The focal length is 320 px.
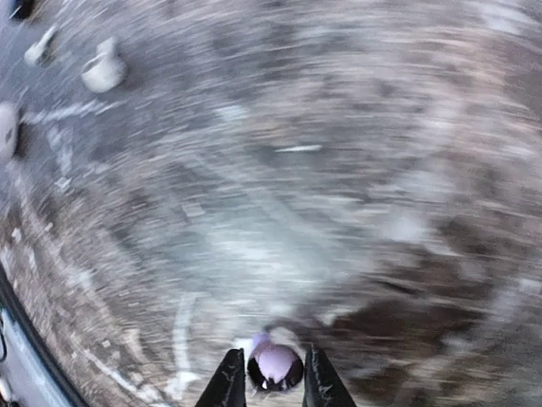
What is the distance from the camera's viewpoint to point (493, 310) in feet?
0.247

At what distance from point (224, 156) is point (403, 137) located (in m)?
0.062

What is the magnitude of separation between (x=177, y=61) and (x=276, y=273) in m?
0.094

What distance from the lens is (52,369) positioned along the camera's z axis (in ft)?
0.829

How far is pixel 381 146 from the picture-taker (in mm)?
88

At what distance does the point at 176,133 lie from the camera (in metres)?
0.126

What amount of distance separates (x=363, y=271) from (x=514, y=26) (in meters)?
0.087

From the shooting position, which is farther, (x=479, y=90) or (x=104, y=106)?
(x=104, y=106)

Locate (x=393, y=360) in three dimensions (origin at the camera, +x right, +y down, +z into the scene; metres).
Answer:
(0.039, 0.050, 0.091)

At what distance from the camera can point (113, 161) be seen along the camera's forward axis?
0.493 ft

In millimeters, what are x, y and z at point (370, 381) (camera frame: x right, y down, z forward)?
(34, 60, 95)

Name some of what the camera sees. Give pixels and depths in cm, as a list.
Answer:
- small purple earbud (275, 361): 9.6 cm

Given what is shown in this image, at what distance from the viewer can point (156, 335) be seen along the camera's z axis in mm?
147

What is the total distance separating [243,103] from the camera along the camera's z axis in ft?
0.359

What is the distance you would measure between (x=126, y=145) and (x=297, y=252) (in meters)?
0.097

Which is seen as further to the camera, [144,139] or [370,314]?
[144,139]

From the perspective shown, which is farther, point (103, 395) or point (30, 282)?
point (30, 282)

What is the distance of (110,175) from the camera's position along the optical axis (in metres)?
0.152
